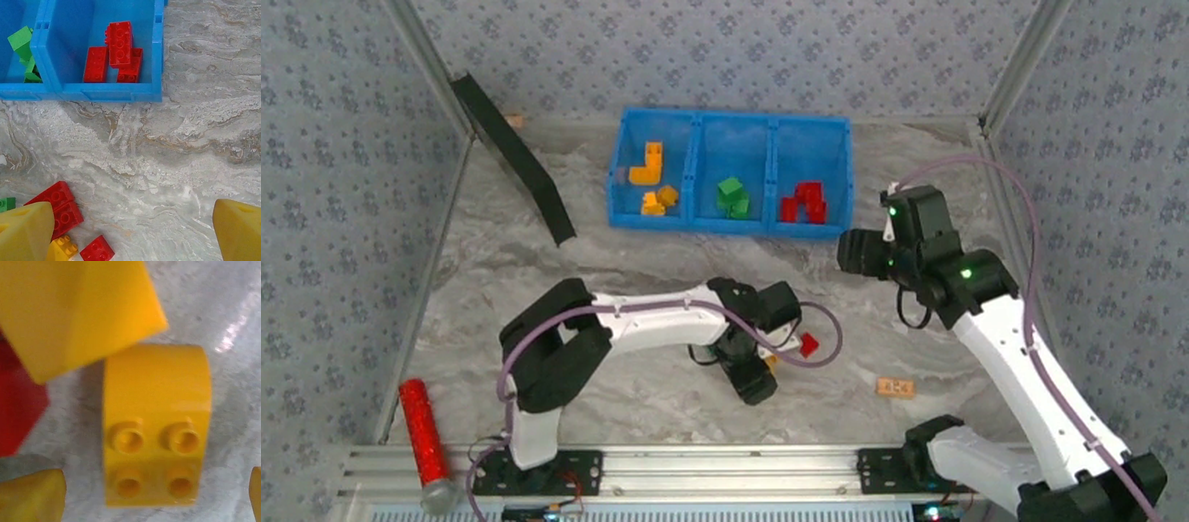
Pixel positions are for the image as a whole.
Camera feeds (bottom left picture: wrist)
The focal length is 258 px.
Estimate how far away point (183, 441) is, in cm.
7.6
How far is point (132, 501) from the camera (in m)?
0.08
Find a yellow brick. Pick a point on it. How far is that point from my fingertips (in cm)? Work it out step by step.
Where the fingertips would meet: pixel (156, 482), depth ≈ 9.3 cm
Yellow brick: pixel (156, 432), depth ≈ 7.5 cm
Ahead = object depth - fingertip depth = 7.5 - 9.3 = -1.8 cm
Right of the fingertips ≈ 0.0 cm
Down from the fingertips ≈ -2.2 cm
Distance = √(ahead² + right² + down²) = √((-1.8)² + 0.0² + (-2.2)²) = 2.8 cm
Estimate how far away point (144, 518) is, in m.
0.11
